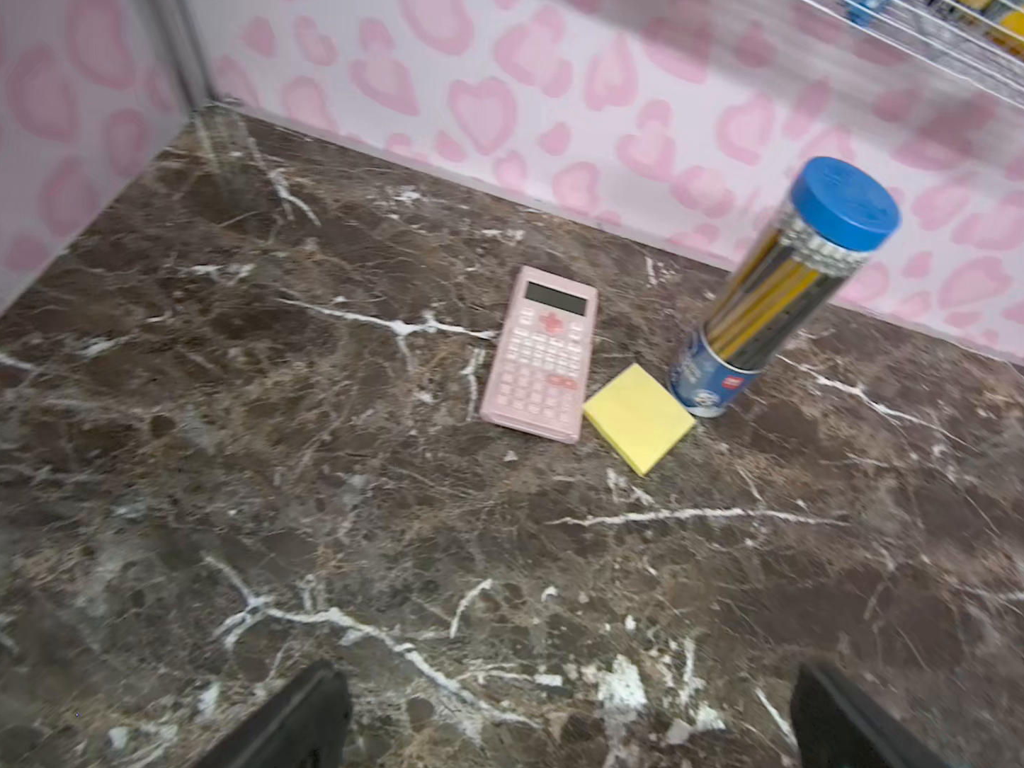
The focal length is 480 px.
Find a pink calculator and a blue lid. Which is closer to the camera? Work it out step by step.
Pink calculator: at (540, 369), depth ≈ 40.5 cm
Blue lid: at (848, 207), depth ≈ 28.4 cm
Compare the depths: 28.4 < 40.5
Answer: blue lid
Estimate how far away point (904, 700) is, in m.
0.36
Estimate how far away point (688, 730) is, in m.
0.32
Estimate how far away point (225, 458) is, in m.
0.33
